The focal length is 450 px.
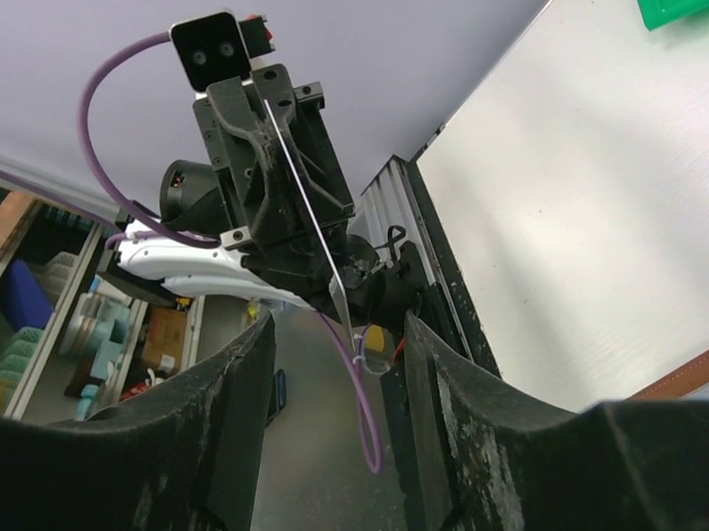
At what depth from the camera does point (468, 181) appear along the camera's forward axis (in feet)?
1.783

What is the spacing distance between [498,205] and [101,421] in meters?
0.470

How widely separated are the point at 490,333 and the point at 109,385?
6.883 ft

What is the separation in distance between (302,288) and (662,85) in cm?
35.3

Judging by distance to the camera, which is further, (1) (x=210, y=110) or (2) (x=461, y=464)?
(1) (x=210, y=110)

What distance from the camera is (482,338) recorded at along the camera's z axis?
0.438 metres

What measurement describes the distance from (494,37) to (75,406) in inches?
91.61

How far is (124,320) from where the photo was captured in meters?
2.274

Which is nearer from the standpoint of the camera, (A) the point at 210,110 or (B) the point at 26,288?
(A) the point at 210,110

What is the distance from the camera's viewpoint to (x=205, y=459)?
7.9cm

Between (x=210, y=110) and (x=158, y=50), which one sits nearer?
(x=210, y=110)

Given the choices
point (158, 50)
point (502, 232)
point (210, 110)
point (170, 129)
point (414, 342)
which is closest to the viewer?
point (414, 342)

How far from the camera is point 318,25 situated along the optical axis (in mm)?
583

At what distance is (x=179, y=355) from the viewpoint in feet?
7.683

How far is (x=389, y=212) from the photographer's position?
679 millimetres

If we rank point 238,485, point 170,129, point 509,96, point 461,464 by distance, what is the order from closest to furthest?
1. point 461,464
2. point 238,485
3. point 509,96
4. point 170,129

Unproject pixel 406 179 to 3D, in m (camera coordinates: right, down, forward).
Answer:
(0.079, -0.131, 0.676)

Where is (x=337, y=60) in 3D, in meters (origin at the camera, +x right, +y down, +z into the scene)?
(-0.024, -0.285, 0.617)

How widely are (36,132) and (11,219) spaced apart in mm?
2064

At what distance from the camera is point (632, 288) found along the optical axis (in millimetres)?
330

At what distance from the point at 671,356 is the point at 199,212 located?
346mm

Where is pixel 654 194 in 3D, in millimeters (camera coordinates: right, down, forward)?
(233, -55, 341)

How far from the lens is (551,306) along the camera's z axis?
0.385 metres
